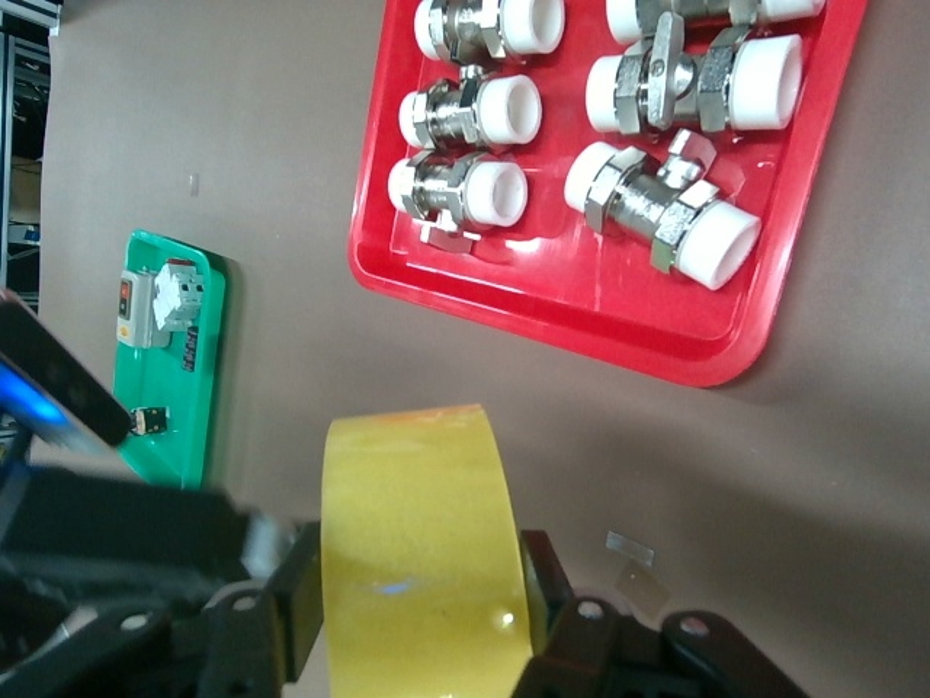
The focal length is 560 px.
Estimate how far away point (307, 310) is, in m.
0.567
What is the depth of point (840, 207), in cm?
27.6
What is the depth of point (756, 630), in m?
0.304
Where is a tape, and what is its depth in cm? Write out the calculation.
Location: (425, 592)
Edge pixels: (323, 567), (519, 548)
Span in the image = √((519 − 323)² + (567 − 548)²) = 197 px
True span ≈ 4.9 cm
Depth = focal length × true span / span in the image = 560 × 4.9 / 197 = 13.9 cm
